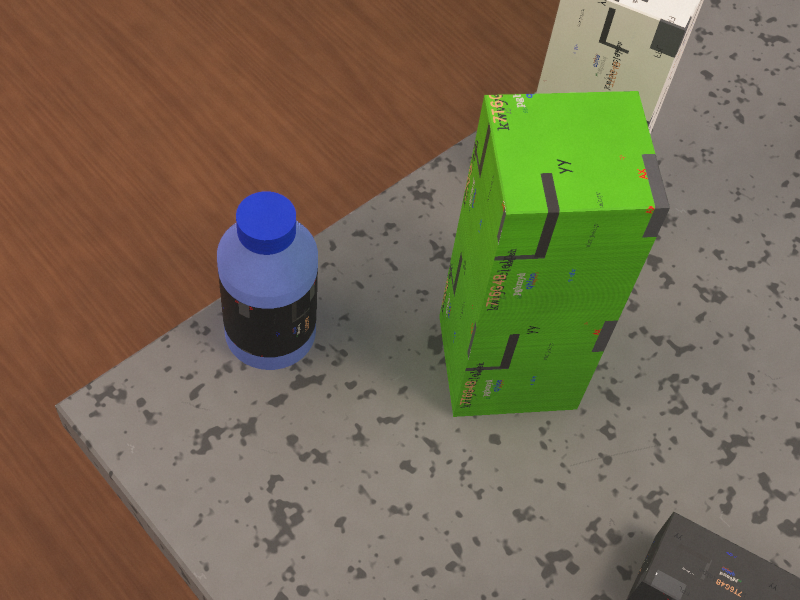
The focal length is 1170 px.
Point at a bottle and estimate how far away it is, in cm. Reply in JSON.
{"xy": [268, 283], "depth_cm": 59.8}
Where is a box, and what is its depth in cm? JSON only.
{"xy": [547, 247], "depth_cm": 52.0}
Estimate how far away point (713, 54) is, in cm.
82.6
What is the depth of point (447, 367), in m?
0.67
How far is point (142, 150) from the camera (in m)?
1.58
